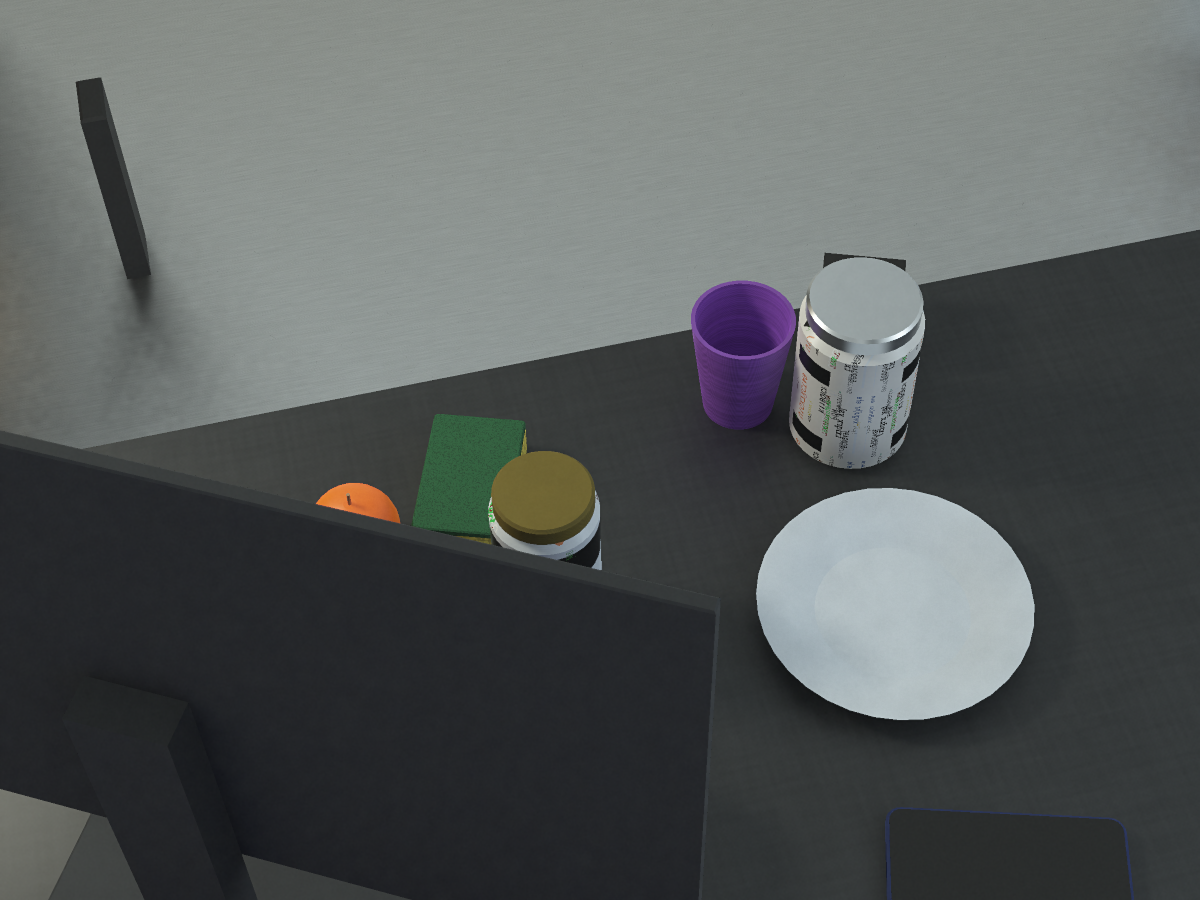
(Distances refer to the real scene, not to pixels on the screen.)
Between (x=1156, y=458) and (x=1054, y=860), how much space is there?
0.331 metres

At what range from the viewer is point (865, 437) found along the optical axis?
1346 millimetres

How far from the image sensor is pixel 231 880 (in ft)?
3.516

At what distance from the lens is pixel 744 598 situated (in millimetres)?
1316

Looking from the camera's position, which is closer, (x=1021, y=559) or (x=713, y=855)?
(x=713, y=855)

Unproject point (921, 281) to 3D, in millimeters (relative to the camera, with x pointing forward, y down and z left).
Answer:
(2635, -225, -430)

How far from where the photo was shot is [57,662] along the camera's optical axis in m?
0.961

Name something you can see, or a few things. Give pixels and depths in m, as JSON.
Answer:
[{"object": "cup", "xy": [741, 332], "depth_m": 1.400}, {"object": "sponge", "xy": [464, 473], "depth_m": 1.345}]

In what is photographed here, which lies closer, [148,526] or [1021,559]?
[148,526]

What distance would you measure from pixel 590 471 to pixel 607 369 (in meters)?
0.094

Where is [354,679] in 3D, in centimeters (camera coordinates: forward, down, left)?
(88.7, 10.3, 11.0)

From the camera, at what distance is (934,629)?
50.96 inches

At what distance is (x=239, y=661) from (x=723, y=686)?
44.7 centimetres

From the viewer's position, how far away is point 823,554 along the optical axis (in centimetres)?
132.7

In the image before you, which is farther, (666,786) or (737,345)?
(737,345)

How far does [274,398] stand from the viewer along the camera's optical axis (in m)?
2.526

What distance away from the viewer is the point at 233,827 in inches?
41.63

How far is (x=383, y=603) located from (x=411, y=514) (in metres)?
0.537
